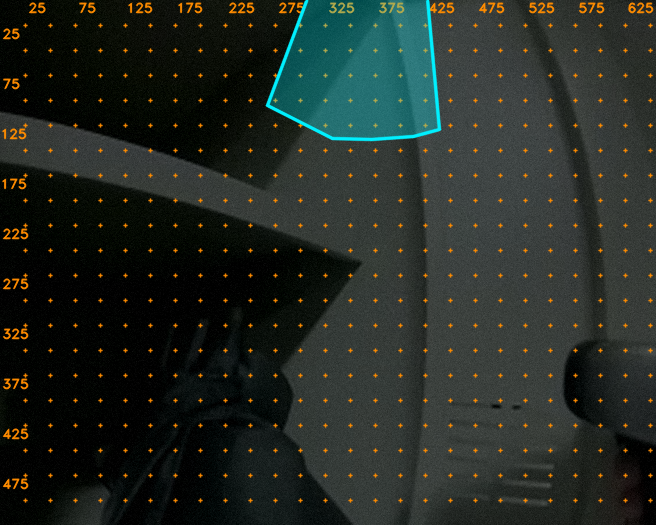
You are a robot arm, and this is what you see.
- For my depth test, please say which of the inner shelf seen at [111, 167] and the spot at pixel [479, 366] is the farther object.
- the spot at pixel [479, 366]
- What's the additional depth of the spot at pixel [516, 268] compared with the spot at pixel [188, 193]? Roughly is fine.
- 65 millimeters
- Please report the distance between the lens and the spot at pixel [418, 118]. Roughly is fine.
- 245 millimeters
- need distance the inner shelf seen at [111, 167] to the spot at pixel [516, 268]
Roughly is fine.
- 217 millimeters
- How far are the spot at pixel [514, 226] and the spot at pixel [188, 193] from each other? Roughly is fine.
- 186 millimeters
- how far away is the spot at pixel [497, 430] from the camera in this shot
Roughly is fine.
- 197 millimeters
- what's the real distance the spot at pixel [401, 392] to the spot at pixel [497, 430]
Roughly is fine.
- 62 millimeters
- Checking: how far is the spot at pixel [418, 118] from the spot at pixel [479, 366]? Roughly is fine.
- 157 millimeters
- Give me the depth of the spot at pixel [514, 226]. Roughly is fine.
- 223 millimeters
